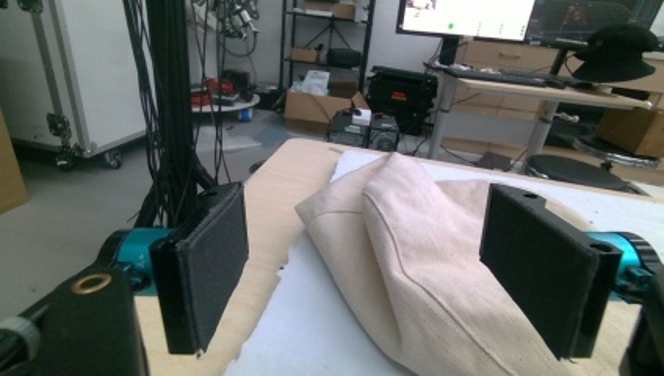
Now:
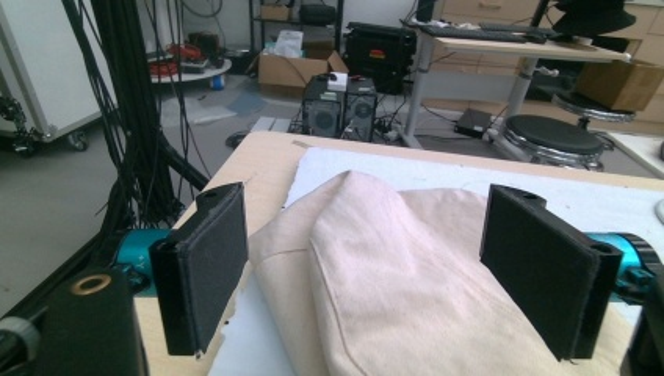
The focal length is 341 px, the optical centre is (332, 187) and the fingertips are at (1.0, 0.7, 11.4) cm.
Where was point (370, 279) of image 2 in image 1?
[420, 223]
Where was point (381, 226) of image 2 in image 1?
[426, 192]
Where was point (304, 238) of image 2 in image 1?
[352, 202]
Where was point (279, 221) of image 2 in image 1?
[330, 188]
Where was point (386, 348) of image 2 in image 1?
[436, 274]
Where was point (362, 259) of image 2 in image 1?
[412, 210]
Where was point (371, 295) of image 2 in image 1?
[423, 233]
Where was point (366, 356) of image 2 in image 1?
[421, 276]
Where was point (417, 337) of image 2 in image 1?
[464, 274]
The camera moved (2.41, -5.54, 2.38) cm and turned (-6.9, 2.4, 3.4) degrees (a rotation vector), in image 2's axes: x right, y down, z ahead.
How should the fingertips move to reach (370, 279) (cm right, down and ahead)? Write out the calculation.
In image 1: (420, 223)
Lens distortion: small
Corrected for the turn = (420, 223) rotated by (6.9, -2.4, -3.4) degrees = (405, 177)
Parallax in y = 177 - 279 = -102 px
Pixels from centre = 177 - 187 = -10 px
Depth = (focal length × move down - pixels from centre × move ahead) / parallax = (341 × (-5.54) - (-10) × 2.38) / (-102) = (-1889.14 - (-23.8)) / (-102) = -1865.34 / (-102) = 18.3 cm
Right of the camera = (x - centre x) × depth / focal length = (370 - 332) × 18.3 / 341 = 2.0 cm
Down from the camera = (y - centre y) × depth / focal length = (279 - 187) × 18.3 / 341 = 4.9 cm
Offset = (right, down, depth) - fingertips = (2.0, 4.9, 18.3) - (1.0, 0.7, 11.4) = (1.0, 4.2, 6.9) cm
Between the fingers? no
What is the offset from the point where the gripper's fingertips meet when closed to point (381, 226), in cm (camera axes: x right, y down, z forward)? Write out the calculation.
In image 1: (426, 192)
Lens distortion: small
Corrected for the turn = (426, 192) rotated by (6.9, -2.4, -3.4) degrees = (410, 146)
Parallax in y = 146 - 226 = -80 px
Pixels from centre = 146 - 187 = -41 px
Depth = (focal length × move down - pixels from centre × move ahead) / parallax = (341 × (-5.54) - (-41) × 2.38) / (-80) = (-1889.14 - (-97.58)) / (-80) = -1791.56 / (-80) = 22.4 cm
Right of the camera = (x - centre x) × depth / focal length = (381 - 332) × 22.4 / 341 = 3.2 cm
Down from the camera = (y - centre y) × depth / focal length = (226 - 187) × 22.4 / 341 = 2.6 cm
Offset = (right, down, depth) - fingertips = (3.2, 2.6, 22.4) - (1.0, 0.7, 11.4) = (2.2, 1.9, 11.0) cm
Between the fingers? no
